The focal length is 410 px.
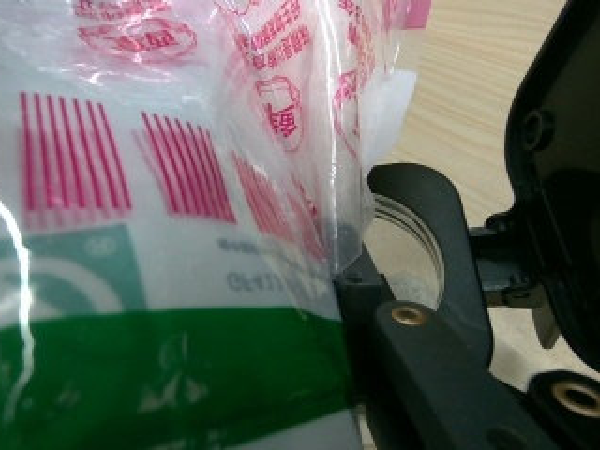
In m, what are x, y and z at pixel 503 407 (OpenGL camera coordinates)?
(0.025, -0.023, -0.052)

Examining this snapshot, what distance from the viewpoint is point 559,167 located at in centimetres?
9.8

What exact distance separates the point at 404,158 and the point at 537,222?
14.1 centimetres

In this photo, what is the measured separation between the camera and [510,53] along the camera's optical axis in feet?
0.890

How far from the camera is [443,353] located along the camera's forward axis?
2.44 inches

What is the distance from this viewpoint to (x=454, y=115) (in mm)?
251

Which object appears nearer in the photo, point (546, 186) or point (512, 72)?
point (546, 186)

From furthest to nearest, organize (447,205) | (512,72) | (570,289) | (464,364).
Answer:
(512,72), (447,205), (570,289), (464,364)

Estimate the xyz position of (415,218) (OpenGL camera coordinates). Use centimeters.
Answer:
(3.3, 0.2, -11.9)

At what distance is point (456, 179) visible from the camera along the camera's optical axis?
22.5 centimetres

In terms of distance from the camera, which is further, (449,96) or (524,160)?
(449,96)

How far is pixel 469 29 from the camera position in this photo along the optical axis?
0.295 m

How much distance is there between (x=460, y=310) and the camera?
3.76 inches

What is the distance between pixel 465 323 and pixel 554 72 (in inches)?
2.48

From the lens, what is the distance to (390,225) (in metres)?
0.130

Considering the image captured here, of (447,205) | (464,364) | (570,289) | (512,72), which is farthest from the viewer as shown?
(512,72)

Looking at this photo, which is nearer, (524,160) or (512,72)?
(524,160)

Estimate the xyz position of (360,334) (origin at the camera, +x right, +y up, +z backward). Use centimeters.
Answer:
(1.1, -2.1, -7.7)

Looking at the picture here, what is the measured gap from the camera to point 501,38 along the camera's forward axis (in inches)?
11.09

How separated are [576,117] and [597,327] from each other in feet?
0.148

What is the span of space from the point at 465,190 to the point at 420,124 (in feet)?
0.184

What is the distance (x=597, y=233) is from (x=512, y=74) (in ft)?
0.698
